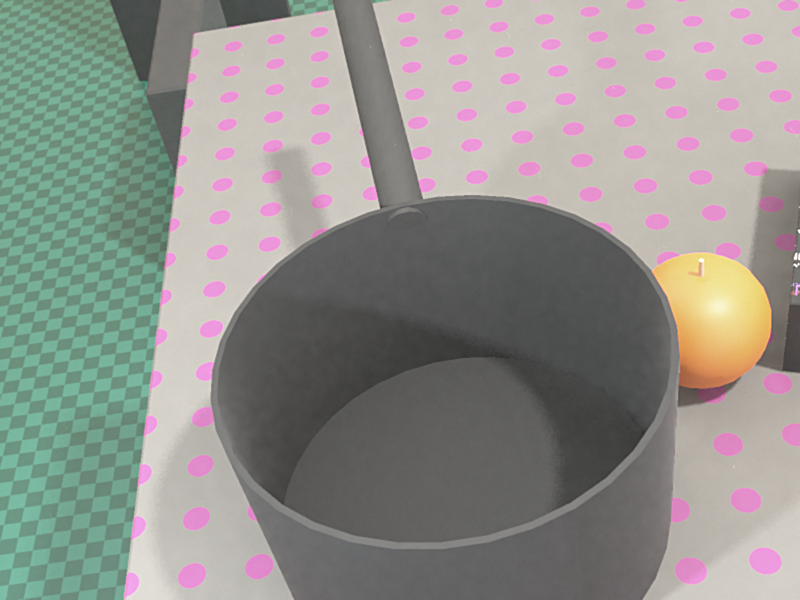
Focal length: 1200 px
Between the pot seen at (452, 391) and the spot at pixel (23, 300), the one closer to the camera is the pot seen at (452, 391).
From the lens, the spot at pixel (324, 512) is about 24 inches away.
The spot at pixel (410, 479) and the pot seen at (452, 391) sit about 2 inches from each other.
As far as I can tell, the spot at pixel (410, 479) is 24 inches from the camera.
The camera depth at the spot at pixel (665, 326) is 20 inches.
From the camera's viewpoint, the farther of the spot at pixel (426, 548) and the spot at pixel (274, 487) is the spot at pixel (274, 487).
The estimated distance from the spot at pixel (584, 291) to the spot at pixel (324, 512) is 7 inches.
Measured from the camera, the spot at pixel (584, 291) is 23 inches away.
